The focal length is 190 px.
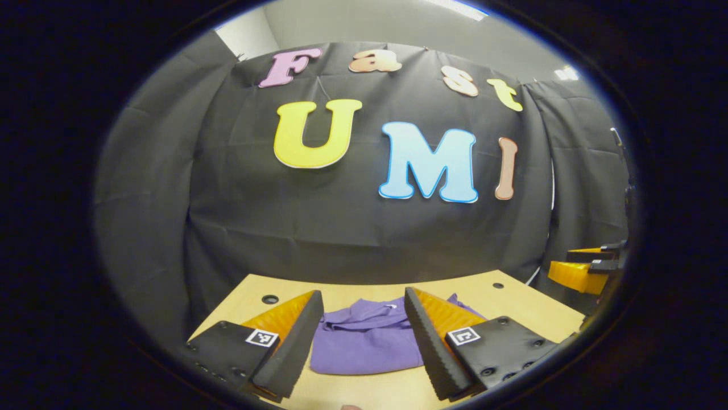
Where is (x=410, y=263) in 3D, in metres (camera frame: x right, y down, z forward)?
(0.183, 0.252, 0.678)

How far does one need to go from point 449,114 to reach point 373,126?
1.165 feet

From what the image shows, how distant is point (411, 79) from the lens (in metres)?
0.634

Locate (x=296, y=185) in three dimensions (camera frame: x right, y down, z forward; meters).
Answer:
(-0.263, -0.099, 0.658)

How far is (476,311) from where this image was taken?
437 mm

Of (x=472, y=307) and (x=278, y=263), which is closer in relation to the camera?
(x=472, y=307)

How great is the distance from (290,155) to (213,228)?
566mm

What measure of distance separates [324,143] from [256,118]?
40.0cm

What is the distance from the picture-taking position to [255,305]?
42.5 cm

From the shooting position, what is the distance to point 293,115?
650mm

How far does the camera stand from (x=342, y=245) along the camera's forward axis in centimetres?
66.7

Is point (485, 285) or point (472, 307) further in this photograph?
point (485, 285)

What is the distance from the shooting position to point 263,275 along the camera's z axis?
0.671m

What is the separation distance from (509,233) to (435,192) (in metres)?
0.512

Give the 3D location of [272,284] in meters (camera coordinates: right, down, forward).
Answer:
(-0.357, 0.334, 0.582)

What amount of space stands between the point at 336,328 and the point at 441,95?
107.0 centimetres

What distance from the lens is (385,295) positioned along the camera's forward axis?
59.1cm

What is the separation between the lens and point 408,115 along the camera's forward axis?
2.135 ft

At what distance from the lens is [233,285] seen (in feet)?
2.245

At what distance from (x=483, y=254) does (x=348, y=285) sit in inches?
25.09
